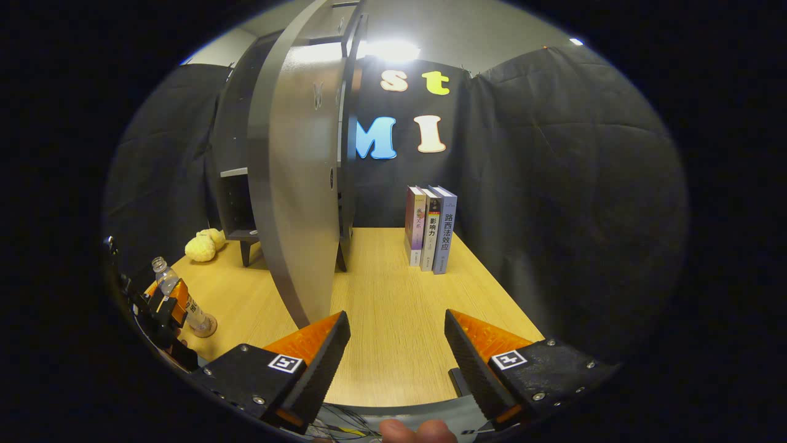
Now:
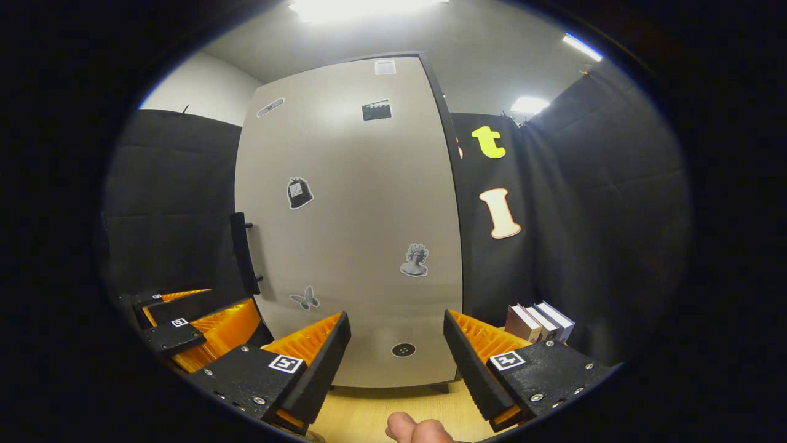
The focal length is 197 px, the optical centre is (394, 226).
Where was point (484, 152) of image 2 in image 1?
[428, 89]
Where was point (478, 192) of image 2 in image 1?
[413, 115]
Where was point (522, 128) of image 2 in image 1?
[473, 78]
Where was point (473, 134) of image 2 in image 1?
[423, 75]
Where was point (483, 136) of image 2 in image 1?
[432, 78]
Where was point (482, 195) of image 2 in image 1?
[416, 118]
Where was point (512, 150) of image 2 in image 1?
[457, 92]
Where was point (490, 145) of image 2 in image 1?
[437, 85]
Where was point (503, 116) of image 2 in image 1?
[460, 68]
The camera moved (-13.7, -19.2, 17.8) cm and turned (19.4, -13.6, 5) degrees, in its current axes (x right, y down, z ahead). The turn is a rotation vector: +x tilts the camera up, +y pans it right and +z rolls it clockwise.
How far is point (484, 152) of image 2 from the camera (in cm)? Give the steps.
Same point in image 1: (428, 89)
Lens distortion: too large to triangulate
Depth by eye ≈ 106.1 cm
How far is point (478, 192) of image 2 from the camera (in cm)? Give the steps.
Same point in image 1: (413, 115)
Lens distortion: too large to triangulate
Depth by eye ≈ 98.6 cm
